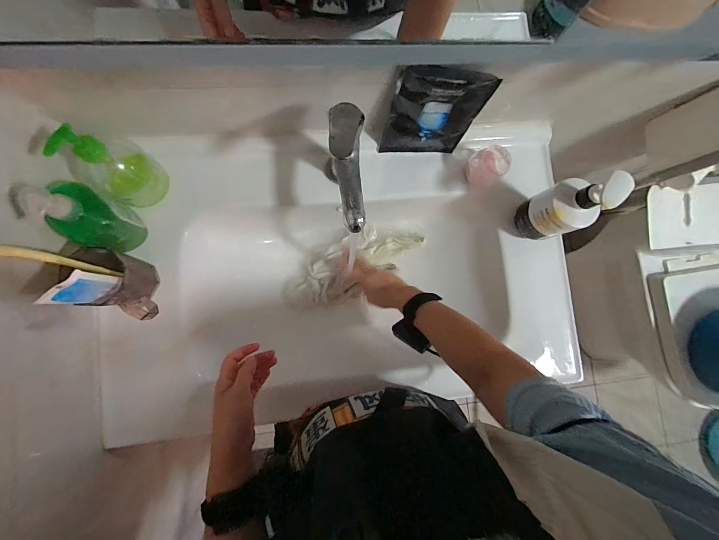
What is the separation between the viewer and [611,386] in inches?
55.45

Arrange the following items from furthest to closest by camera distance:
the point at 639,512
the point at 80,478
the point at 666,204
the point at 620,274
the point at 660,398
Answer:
the point at 660,398, the point at 620,274, the point at 666,204, the point at 80,478, the point at 639,512

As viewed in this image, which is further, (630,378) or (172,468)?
(630,378)

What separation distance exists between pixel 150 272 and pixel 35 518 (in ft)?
1.019

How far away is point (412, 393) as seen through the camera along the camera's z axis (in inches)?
18.63

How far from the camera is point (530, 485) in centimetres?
23.7

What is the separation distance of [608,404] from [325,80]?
1.763 meters

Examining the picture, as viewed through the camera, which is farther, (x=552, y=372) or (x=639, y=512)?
(x=552, y=372)

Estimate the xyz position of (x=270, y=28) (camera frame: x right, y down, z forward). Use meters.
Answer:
(-0.155, -0.421, 0.547)

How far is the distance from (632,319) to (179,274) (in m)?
1.372

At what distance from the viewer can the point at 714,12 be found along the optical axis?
0.840 ft

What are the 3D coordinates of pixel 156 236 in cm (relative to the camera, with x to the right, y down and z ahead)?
(-33.2, -5.4, 51.0)

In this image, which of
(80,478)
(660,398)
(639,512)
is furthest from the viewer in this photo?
(660,398)

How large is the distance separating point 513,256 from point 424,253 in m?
0.177

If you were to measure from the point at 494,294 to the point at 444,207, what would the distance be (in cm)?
18.9

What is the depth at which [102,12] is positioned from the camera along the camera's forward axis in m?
0.513

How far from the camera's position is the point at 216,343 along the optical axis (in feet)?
1.812

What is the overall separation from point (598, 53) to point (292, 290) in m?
0.576

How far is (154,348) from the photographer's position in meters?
0.489

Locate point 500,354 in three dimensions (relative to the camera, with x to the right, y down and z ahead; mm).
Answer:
(180, 107, 398)

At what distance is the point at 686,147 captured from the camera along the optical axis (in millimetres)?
547

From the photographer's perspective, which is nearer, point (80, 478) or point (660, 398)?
point (80, 478)

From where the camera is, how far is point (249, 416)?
0.398 metres
